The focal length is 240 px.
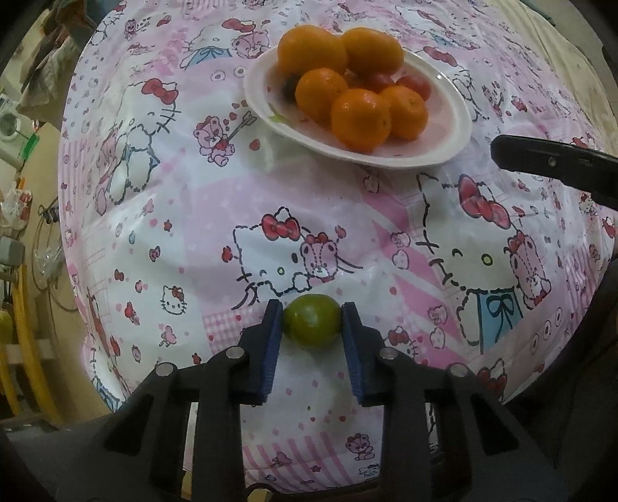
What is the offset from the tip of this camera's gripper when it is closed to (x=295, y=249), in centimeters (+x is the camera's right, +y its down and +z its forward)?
(-0.9, -3.4, 1.2)

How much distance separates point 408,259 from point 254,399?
0.404 feet

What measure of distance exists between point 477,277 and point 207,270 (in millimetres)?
177

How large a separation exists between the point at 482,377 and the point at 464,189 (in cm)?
14.3

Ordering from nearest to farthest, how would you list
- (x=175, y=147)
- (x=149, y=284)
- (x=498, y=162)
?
(x=498, y=162) < (x=149, y=284) < (x=175, y=147)

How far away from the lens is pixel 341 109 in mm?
132

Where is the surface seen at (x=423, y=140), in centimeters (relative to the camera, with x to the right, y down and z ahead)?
(9.3, -8.8, 16.5)

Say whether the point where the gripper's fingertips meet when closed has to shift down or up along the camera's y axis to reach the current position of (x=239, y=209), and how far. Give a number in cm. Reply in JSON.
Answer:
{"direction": "up", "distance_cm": 5.8}

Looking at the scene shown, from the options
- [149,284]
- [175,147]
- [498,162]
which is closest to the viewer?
[498,162]

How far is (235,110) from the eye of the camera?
6.38 inches

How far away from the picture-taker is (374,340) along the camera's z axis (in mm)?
87

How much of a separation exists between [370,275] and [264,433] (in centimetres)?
11.7

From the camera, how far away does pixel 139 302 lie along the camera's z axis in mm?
117

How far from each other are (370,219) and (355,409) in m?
0.118

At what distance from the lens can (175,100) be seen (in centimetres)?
15.8

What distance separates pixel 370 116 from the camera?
13.1 cm

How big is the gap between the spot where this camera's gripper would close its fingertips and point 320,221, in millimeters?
55

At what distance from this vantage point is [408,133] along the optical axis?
0.504 feet

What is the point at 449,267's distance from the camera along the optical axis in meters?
0.143

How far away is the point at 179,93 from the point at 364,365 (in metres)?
0.246

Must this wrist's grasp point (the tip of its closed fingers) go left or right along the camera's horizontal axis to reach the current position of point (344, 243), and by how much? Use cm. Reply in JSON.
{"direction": "right", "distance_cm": 2.1}

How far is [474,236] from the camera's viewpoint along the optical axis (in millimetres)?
148

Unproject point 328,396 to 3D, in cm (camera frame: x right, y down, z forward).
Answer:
(1.0, 8.3, 11.4)

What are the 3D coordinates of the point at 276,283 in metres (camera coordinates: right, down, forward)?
(-0.020, 0.021, 0.134)

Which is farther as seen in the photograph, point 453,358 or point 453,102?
point 453,102

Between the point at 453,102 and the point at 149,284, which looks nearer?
the point at 149,284
